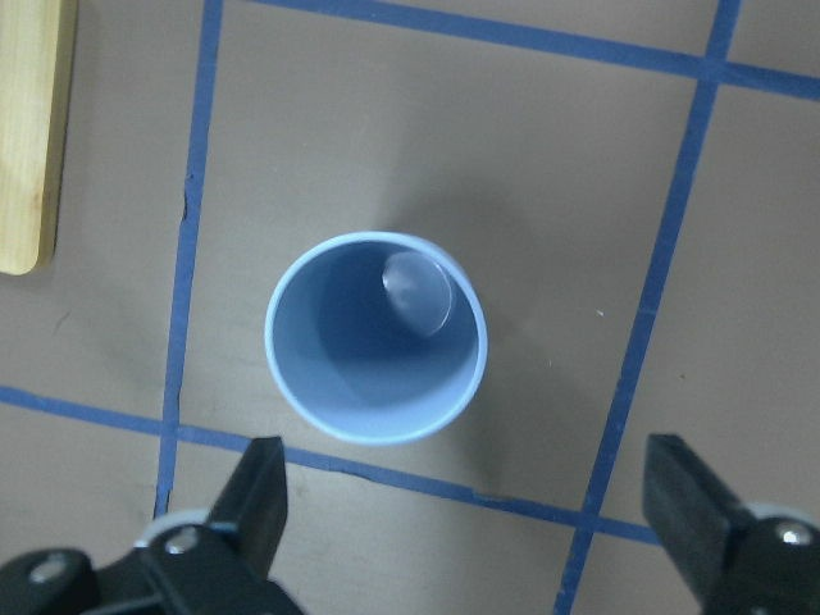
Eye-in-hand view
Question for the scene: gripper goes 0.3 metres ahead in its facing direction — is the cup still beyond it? no
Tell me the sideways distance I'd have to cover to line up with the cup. left by 0.037 metres
